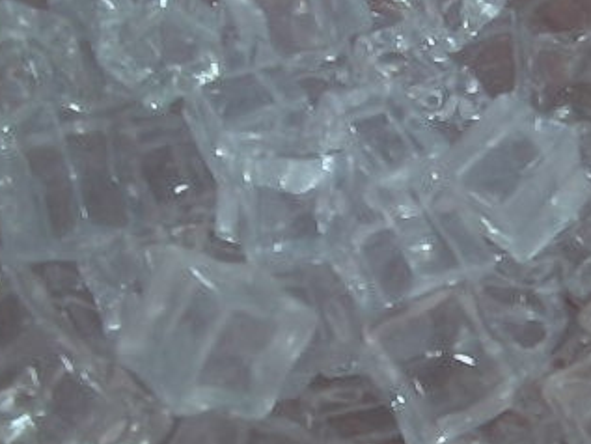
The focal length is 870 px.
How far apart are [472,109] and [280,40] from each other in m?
0.044

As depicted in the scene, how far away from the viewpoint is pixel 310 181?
169mm

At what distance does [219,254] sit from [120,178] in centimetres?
2.3

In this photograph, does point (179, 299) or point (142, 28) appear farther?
point (142, 28)

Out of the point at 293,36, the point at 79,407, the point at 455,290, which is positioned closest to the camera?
the point at 79,407

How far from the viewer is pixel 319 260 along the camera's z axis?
164 mm

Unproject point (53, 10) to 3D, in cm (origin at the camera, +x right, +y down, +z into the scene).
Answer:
(-4.8, -4.2, 17.7)

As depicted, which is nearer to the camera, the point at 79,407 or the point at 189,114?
the point at 79,407

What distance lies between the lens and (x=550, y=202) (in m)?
0.175

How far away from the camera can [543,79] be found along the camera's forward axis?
0.198 meters

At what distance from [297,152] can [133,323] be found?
0.047 meters

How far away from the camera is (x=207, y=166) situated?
17.1 centimetres

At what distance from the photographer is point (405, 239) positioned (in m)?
0.167

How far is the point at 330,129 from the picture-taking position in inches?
6.89

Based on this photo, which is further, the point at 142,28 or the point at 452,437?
the point at 142,28

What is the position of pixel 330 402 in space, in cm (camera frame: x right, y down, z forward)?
(0.6, 3.3, 15.7)

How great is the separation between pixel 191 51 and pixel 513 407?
9.5 centimetres

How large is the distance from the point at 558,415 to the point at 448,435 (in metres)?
0.023

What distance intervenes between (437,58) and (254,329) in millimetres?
80

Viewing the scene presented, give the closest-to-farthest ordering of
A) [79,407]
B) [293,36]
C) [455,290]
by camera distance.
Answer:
[79,407]
[455,290]
[293,36]

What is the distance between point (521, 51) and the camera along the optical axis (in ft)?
0.652

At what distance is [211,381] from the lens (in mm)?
147

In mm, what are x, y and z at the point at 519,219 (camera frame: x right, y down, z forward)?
(45, -1, 173)
